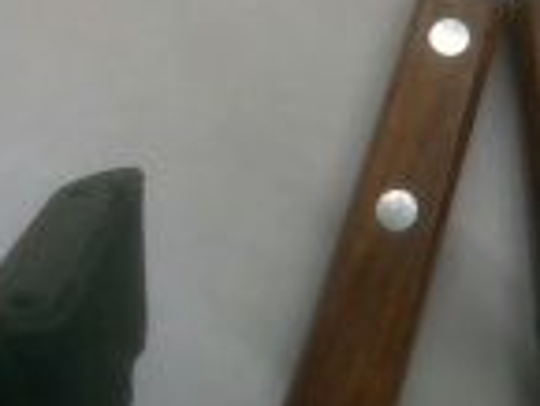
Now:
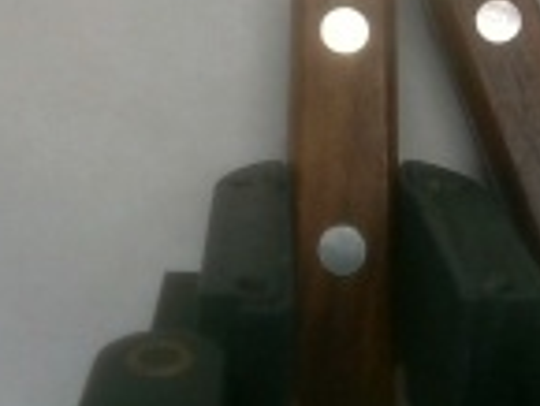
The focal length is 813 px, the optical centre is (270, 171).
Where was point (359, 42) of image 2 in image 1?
[458, 48]
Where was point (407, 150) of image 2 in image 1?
[488, 143]
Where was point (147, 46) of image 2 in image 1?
[270, 33]
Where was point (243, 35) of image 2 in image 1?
[355, 33]
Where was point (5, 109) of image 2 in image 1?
[142, 72]
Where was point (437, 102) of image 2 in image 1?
[517, 105]
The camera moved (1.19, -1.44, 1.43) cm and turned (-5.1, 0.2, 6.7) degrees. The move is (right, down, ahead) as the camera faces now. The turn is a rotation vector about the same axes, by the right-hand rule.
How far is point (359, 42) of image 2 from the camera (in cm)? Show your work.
Match in image 1: (458, 48)
Lens distortion: small
Without the rotation = (458, 48) rotated by (5.1, -0.2, -6.7) degrees = (438, -48)
Disparity in y = -48 - 42 = -90 px
Pixels from centre = -48 - 171 = -219 px
Depth = (focal length * move down - pixels from centre * move ahead) / disparity = (813 * (-1.44) - (-219) * 1.43) / (-90) = (-1170.72 - (-313.17)) / (-90) = -857.55 / (-90) = 9.5 cm
